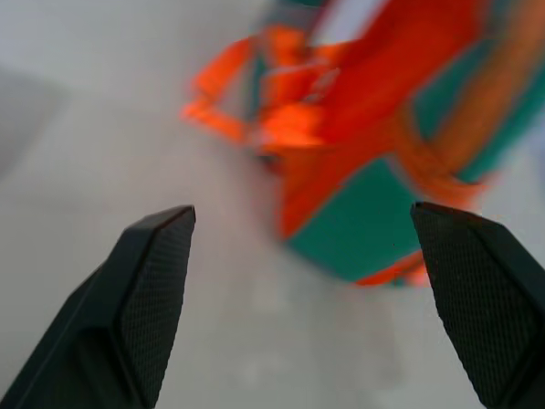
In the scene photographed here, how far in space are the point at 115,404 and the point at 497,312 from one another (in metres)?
0.071

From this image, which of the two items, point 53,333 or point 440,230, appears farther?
point 440,230

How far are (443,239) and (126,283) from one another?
0.233 feet

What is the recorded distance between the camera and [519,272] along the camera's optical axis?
2.53 inches

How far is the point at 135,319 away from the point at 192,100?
0.212 m

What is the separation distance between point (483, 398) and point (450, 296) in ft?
0.068

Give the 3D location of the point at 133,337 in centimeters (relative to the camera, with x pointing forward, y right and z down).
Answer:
(6.3, -2.4, 2.3)

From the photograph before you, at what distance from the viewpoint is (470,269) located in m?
0.074

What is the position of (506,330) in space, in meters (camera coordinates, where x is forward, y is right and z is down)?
(0.065, 0.042, 0.023)

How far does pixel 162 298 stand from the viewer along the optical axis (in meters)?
0.076

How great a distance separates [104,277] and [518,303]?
0.240 feet

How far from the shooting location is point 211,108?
25.2 centimetres

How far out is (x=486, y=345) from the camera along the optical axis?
2.74 inches

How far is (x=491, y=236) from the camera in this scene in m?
0.073

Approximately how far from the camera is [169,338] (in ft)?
0.266

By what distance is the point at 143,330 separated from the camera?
67mm

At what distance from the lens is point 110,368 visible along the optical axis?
0.061 metres

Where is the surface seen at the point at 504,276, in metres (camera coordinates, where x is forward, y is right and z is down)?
(0.065, 0.042, 0.013)
